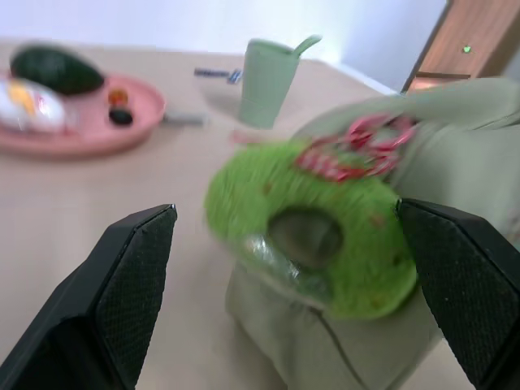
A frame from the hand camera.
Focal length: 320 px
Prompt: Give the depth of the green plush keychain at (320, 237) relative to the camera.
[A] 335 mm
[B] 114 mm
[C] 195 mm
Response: B

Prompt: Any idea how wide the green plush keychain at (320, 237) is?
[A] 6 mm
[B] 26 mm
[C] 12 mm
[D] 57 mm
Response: D

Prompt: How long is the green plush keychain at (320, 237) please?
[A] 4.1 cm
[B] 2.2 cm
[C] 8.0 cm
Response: C

